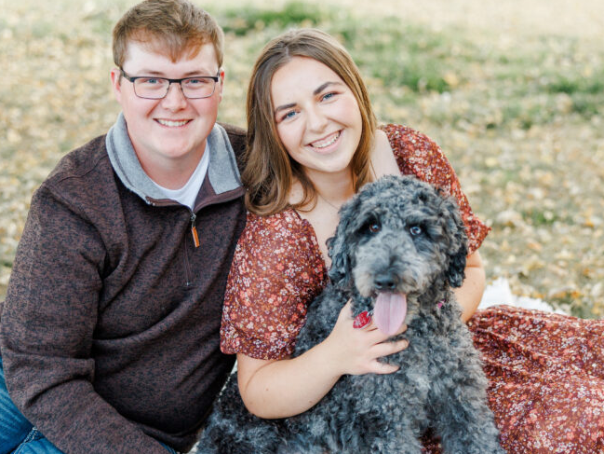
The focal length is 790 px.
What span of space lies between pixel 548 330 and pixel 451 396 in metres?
0.78

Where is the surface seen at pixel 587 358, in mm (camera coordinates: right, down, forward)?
(1253, 576, 3453)

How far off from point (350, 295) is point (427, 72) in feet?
26.9

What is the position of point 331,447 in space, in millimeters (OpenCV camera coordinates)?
(124, 915, 3263)

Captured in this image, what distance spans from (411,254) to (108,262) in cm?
123

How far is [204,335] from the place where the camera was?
3.38m

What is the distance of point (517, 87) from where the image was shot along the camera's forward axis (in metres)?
10.4

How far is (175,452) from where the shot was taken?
354 cm

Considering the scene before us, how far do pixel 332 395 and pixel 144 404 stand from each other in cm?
81

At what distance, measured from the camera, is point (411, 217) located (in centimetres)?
280

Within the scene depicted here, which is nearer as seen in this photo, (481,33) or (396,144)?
(396,144)

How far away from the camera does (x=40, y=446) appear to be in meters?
3.16

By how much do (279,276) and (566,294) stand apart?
3.30 metres

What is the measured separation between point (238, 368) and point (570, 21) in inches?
481

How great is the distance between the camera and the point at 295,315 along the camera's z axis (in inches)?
128

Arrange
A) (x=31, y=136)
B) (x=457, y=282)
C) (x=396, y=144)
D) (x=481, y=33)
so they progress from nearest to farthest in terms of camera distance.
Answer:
(x=457, y=282) → (x=396, y=144) → (x=31, y=136) → (x=481, y=33)

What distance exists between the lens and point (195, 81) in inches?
127

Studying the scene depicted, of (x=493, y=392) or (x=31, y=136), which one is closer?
(x=493, y=392)

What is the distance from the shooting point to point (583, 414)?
3.06 metres

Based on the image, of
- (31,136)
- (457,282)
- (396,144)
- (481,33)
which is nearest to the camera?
(457,282)

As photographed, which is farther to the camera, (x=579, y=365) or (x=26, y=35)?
(x=26, y=35)

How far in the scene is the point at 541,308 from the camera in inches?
204

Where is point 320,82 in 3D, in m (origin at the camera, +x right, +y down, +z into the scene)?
(0.08, -0.59, 3.23)
